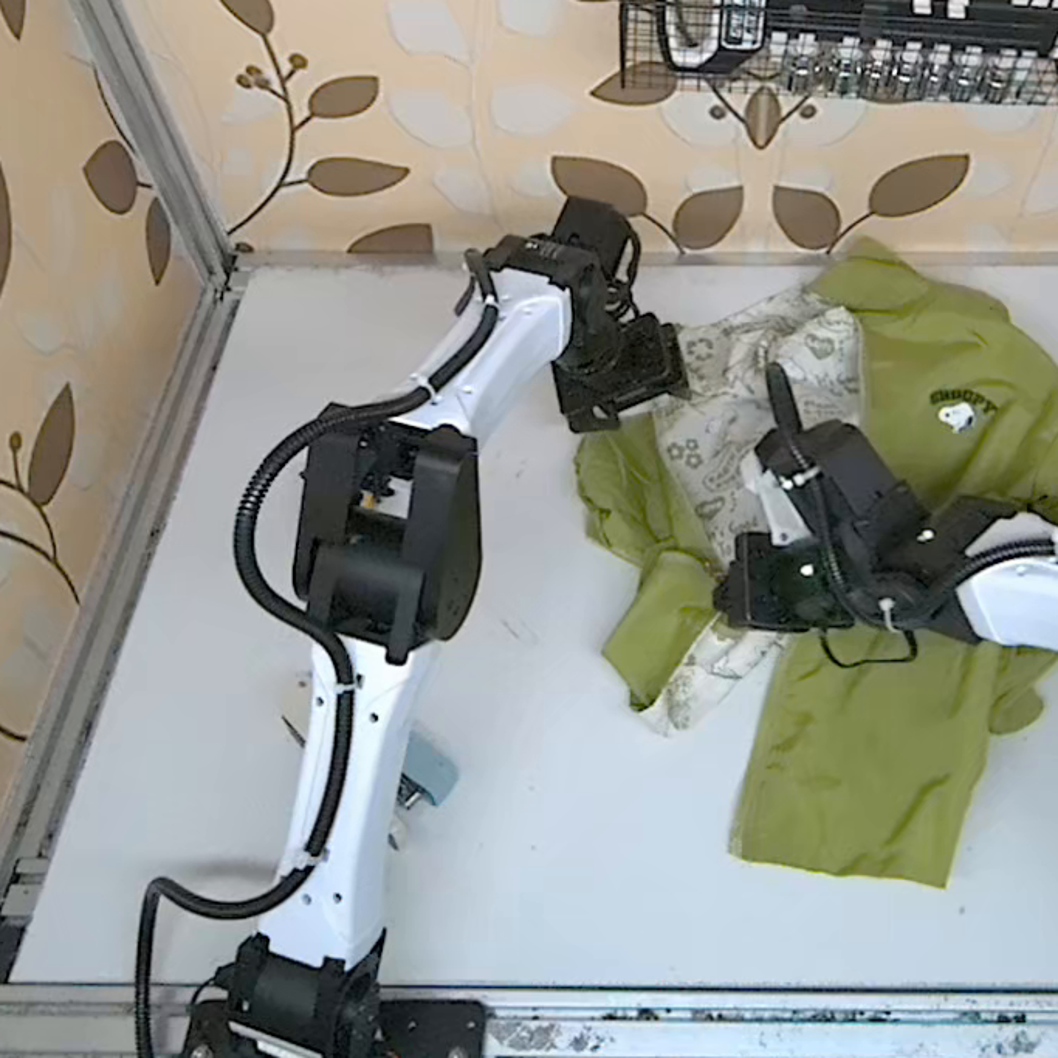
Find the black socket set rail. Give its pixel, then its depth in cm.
(860, 24), 85.8 cm
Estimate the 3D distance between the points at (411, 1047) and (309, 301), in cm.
73.5
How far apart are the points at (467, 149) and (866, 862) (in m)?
0.752
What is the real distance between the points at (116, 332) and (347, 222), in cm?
26.2
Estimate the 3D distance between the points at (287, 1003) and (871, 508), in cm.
44.7
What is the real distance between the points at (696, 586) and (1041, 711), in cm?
29.2
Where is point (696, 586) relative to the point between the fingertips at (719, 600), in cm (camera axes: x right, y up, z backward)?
-1.8, 1.1, 0.2
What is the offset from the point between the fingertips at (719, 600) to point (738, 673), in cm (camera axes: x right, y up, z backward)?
1.6, -6.4, -2.4
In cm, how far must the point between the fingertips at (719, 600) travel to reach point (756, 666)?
7.7
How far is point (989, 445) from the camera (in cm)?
98.1
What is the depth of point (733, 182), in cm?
118.7
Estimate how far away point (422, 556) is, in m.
0.630
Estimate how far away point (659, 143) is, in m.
1.140
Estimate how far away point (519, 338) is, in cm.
72.8
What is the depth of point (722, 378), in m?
1.098
